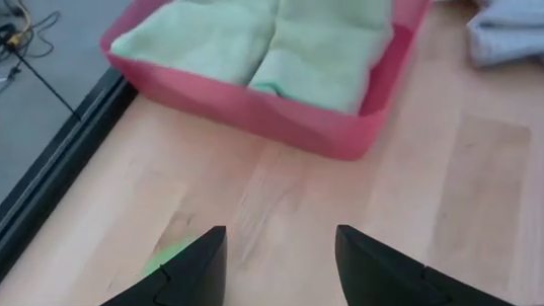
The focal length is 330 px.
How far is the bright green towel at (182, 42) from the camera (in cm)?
29.4
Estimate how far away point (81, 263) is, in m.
0.266
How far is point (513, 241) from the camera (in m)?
0.214
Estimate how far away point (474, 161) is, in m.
0.244
